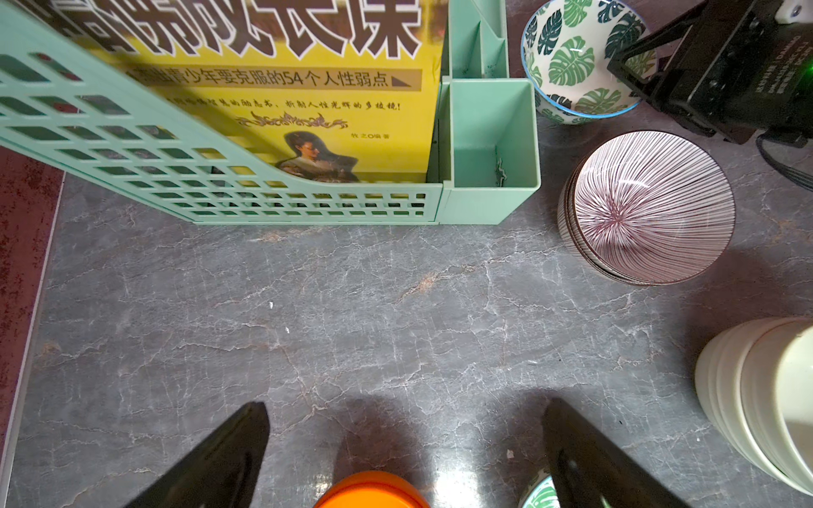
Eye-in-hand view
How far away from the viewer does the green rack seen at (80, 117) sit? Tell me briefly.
The green rack sits about 136 millimetres away.
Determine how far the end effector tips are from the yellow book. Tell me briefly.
It measures 138 millimetres.
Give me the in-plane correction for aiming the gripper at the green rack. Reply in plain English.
154 millimetres to the left and 80 millimetres up to line up with the green rack.
